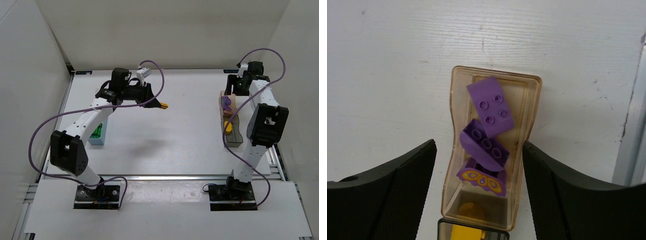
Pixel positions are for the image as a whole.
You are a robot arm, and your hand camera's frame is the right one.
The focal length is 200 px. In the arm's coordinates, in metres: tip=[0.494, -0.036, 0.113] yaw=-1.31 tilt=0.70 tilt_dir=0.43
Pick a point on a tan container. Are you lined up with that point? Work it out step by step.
Tan container: pixel (534, 100)
Going straight down, the gripper lands at: (488, 128)
Offset right in the picture ≈ 0.049 m
Offset up in the picture ≈ 0.027 m
Picture right, in the arm's axes = (cos(yaw), sin(yaw)) = (cos(-1.31), sin(-1.31)) = (0.258, -0.966)
Picture up, in the arm's axes = (-sin(yaw), cos(yaw)) = (0.966, 0.258)
Move = offset right · picture right + offset up · picture up = 0.049 · (0.258, -0.966) + 0.027 · (0.966, 0.258) = (0.039, -0.040) m
Target = tip + move = (0.494, -0.036) + (0.039, -0.040) = (0.533, -0.076) m
Distance to move = √(0.039² + (-0.040)²) = 0.056 m
Lined up (within 0.02 m)? 0.056 ≥ 0.02, so no
